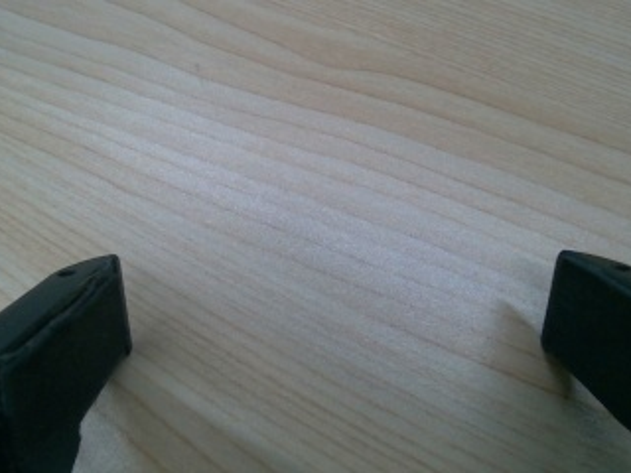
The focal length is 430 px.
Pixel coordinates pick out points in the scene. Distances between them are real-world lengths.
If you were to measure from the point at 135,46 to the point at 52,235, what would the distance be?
2.83 inches

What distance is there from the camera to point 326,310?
10.3 cm

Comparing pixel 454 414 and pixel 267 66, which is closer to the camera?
pixel 454 414

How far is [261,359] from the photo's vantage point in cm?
9.8

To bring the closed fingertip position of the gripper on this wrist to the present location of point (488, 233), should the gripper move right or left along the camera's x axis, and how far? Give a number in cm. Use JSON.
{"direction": "right", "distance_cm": 4.1}

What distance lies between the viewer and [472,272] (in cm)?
10.9

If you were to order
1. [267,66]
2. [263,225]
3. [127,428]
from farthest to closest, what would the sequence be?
[267,66] → [263,225] → [127,428]

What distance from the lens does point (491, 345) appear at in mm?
101

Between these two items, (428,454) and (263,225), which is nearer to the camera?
(428,454)

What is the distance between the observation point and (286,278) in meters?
0.107

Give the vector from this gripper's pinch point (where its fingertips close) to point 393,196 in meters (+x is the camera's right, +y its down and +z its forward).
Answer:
(0.017, -0.018, 0.006)

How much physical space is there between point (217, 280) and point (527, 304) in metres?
0.076

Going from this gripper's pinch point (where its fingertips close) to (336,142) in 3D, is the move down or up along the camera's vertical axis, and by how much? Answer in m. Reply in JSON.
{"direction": "up", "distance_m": 0.034}

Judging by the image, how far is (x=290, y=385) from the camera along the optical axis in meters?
0.095

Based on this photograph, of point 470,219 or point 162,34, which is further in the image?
point 162,34

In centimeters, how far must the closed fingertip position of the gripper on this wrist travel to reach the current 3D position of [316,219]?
1.2

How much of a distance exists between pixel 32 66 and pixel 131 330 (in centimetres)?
9.9

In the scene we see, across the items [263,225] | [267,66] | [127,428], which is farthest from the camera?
[267,66]

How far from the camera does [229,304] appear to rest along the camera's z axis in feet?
0.338

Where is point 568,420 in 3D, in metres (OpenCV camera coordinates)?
(0.055, 0.040, 0.095)

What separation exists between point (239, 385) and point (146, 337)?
0.081ft

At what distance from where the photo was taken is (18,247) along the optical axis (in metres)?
0.107

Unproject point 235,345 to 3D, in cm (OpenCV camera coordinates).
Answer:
(-1.9, 2.5, 9.9)

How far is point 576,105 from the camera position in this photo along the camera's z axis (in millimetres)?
136

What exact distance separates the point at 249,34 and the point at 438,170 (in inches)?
3.13

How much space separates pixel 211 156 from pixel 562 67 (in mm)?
117

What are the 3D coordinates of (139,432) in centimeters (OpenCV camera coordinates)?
(-3.8, 4.2, 9.0)
